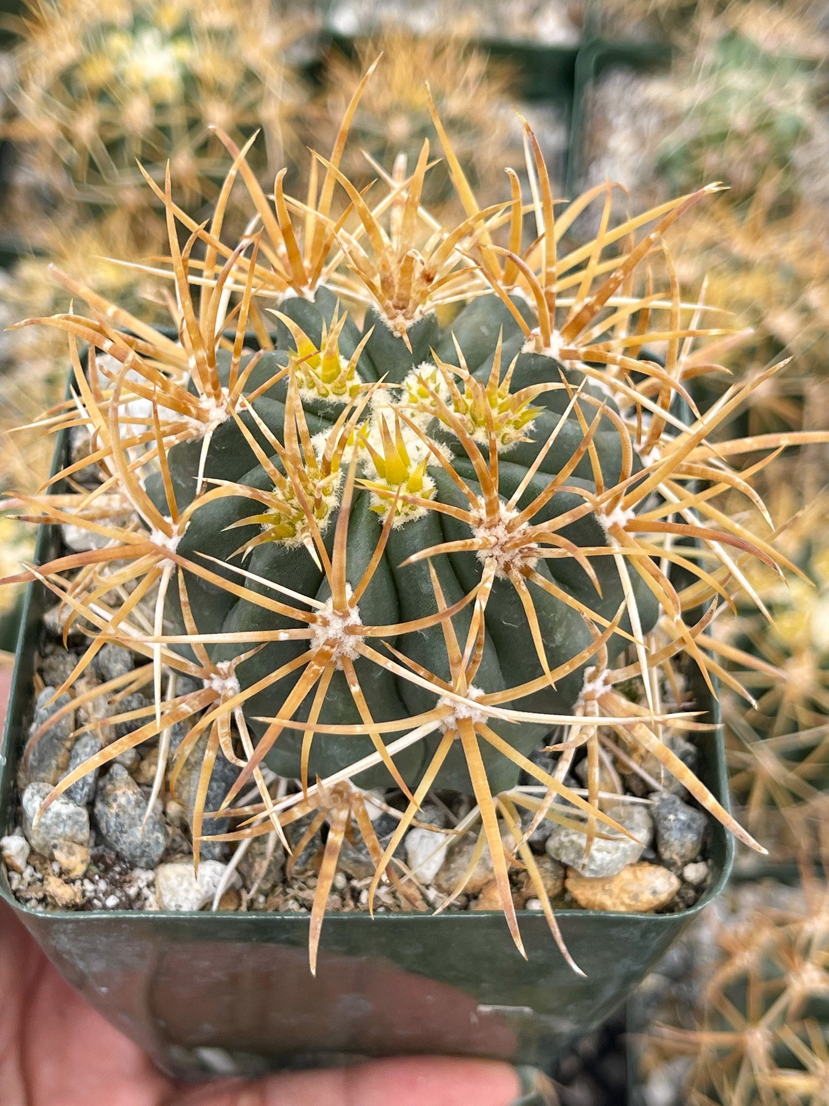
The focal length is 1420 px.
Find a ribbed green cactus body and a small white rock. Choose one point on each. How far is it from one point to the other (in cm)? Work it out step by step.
Ribbed green cactus body: pixel (403, 543), depth ≈ 18.4 cm
Small white rock: pixel (187, 885), depth ≈ 21.4 cm
Offset across the image ≈ 6.1 cm
Depth offset = 21.4 − 18.4 = 3.0 cm
Straight-line distance = √(offset across the image² + depth offset²) = √(6.1² + 3.0²) = 6.8 cm
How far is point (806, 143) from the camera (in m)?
0.31
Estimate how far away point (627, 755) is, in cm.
22.5
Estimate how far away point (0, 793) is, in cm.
21.0
